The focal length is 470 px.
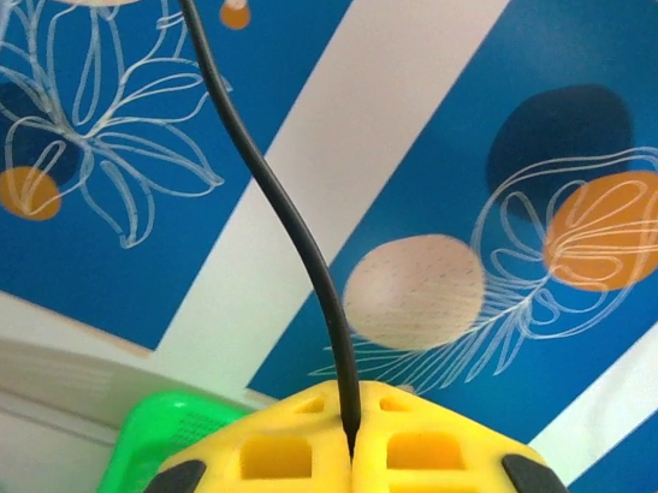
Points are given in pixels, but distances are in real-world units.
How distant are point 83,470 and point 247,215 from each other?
36.2 centimetres

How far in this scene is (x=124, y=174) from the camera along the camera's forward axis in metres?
0.485

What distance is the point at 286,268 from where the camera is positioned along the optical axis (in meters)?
0.544

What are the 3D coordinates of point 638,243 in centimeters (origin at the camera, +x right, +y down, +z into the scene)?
(36.7, -0.3, 54.5)

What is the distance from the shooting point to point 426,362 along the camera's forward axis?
61.8 cm

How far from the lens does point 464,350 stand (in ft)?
2.002

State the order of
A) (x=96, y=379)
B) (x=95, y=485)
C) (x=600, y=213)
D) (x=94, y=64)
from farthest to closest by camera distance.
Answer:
(x=96, y=379) → (x=95, y=485) → (x=600, y=213) → (x=94, y=64)

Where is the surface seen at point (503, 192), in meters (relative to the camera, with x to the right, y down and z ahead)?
(0.191, -0.059, 0.509)

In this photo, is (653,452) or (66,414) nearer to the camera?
(66,414)

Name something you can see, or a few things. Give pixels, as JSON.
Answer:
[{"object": "black cable", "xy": [279, 196]}]

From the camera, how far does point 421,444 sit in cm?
7.4

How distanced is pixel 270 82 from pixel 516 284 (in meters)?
0.368

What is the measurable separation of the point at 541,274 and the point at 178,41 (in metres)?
0.470

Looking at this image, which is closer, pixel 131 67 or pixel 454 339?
pixel 131 67

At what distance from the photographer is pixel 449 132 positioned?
0.476m

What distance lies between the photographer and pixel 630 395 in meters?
0.659

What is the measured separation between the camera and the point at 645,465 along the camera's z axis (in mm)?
732

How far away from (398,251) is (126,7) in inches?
14.13
